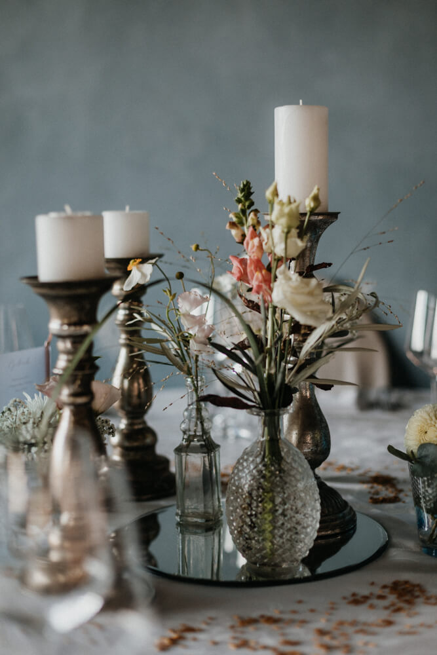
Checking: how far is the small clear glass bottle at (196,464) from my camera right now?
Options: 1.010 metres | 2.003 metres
1.010 metres
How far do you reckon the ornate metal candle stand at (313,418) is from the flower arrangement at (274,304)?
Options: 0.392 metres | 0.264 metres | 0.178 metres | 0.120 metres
0.178 metres
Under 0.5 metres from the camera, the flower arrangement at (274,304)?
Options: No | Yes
No
